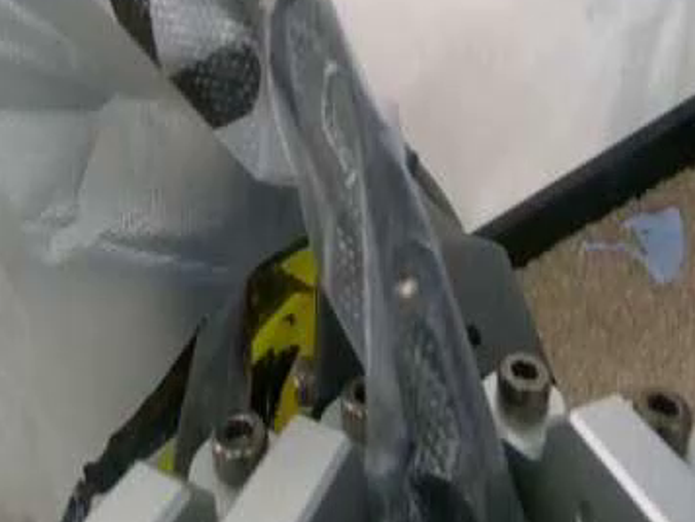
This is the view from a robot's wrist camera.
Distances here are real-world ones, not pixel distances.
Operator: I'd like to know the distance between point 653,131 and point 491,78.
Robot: 143 mm
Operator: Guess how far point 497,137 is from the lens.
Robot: 470 mm
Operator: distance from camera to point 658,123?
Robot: 485 mm
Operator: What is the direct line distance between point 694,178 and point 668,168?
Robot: 19 mm
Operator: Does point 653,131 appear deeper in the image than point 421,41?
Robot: yep
